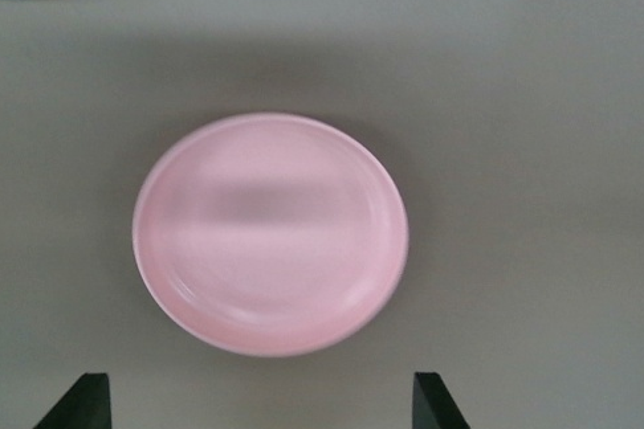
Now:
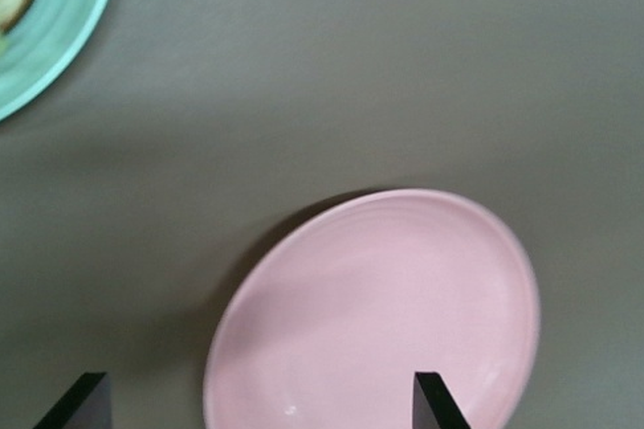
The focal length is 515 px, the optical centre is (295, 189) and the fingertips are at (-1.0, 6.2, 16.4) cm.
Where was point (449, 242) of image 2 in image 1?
[354, 179]
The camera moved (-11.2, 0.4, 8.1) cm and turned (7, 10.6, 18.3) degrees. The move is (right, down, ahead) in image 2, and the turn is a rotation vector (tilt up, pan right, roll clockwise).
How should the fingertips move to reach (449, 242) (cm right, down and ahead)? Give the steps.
Same point in image 1: (354, 179)
Lens distortion: small
Without the rotation = (354, 179) rotated by (-7, -10.6, -18.3) degrees = (264, 238)
Parallax in x = 264 - 449 = -185 px
Pixels from centre = 264 - 295 = -31 px
Depth = (focal length * move right - pixels from centre * move ahead) / parallax = (515 * (-11.2) - (-31) * 8.1) / (-185) = (-5768 - (-251.1)) / (-185) = -5516.9 / (-185) = 29.8 cm
Right of the camera = (x - centre x) * depth / focal length = (449 - 295) * 29.8 / 515 = 8.9 cm
Down from the camera = (y - centre y) * depth / focal length = (242 - 189) * 29.8 / 515 = 3.1 cm
Offset = (right, down, depth) - fingertips = (8.9, 3.1, 29.8) - (-1.0, 6.2, 16.4) = (9.9, -3.1, 13.4) cm
Is that point where the fingertips would close? no
